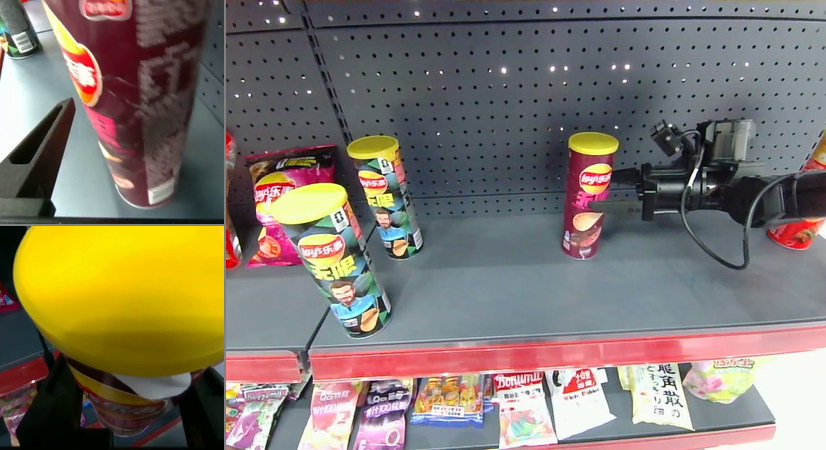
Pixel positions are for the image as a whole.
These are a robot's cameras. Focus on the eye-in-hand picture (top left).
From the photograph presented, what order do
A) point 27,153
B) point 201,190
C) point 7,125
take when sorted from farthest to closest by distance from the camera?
point 7,125, point 201,190, point 27,153

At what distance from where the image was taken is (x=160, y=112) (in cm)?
10.1

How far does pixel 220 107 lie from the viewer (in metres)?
0.230

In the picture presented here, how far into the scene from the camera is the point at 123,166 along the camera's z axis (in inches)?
5.48

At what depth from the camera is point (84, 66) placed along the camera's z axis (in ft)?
0.276

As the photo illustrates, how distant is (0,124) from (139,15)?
0.289 meters

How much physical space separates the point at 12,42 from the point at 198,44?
15.41 inches

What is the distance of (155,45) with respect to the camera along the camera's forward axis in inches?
2.93

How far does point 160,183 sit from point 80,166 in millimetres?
109

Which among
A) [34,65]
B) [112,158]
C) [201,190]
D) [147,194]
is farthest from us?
[34,65]

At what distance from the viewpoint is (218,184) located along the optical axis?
0.653ft

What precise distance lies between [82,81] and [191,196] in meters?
0.169

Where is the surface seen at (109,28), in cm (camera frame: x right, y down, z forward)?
(-0.1, -2.8, 6.9)

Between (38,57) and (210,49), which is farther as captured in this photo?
(38,57)

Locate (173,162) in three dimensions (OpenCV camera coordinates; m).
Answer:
(0.044, 0.035, 0.141)

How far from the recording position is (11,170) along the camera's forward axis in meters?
0.080

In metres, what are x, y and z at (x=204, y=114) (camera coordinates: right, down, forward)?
(0.121, 0.003, 0.256)

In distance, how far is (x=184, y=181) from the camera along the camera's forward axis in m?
0.207

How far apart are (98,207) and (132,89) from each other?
0.518ft

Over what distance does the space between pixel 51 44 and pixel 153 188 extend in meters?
0.364

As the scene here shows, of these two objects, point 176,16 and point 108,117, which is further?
point 108,117

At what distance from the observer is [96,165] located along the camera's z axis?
0.234 meters

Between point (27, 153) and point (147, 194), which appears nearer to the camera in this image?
point (27, 153)
